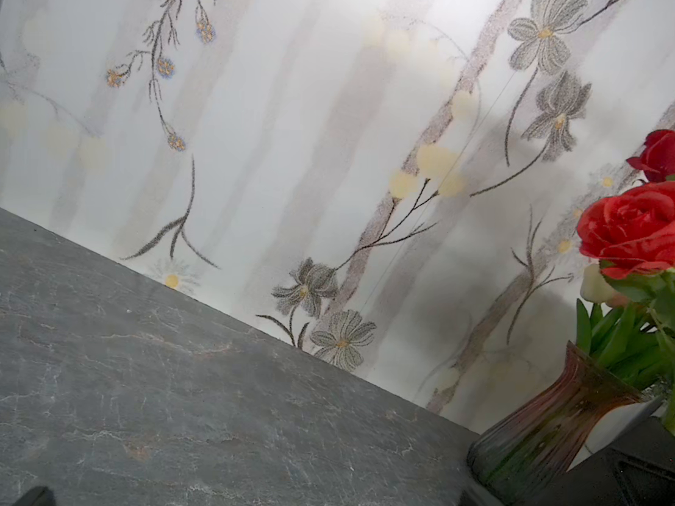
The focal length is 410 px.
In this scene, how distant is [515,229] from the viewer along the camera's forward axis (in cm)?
67.8

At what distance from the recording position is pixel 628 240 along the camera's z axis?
41.9 cm

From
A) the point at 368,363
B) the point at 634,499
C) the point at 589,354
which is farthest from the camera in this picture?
the point at 368,363

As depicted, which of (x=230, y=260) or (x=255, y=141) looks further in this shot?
(x=230, y=260)

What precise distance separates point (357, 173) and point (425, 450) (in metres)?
0.367

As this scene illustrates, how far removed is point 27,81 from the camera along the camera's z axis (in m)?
0.436

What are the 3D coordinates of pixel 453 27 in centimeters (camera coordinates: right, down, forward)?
(13.2, -25.4, 55.4)

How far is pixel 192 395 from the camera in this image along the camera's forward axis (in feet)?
1.246

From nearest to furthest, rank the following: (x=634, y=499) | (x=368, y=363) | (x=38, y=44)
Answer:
(x=634, y=499), (x=38, y=44), (x=368, y=363)

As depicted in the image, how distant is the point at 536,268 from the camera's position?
2.322 feet

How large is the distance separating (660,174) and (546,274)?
0.282 metres

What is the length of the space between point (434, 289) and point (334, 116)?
295 mm

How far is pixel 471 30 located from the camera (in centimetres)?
56.1

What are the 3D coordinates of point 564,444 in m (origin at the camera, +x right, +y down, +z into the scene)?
(0.272, 0.225, 0.567)

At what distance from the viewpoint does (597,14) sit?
0.594 m

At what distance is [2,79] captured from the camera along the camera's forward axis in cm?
42.7

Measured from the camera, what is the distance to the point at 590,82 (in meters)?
0.625

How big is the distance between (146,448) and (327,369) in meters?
0.340

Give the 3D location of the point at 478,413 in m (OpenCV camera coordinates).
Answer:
(0.232, 0.262, 0.761)

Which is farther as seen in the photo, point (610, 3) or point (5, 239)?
point (610, 3)

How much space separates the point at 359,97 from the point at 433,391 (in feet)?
1.511

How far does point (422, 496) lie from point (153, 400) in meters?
0.325

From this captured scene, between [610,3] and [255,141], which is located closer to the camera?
[255,141]
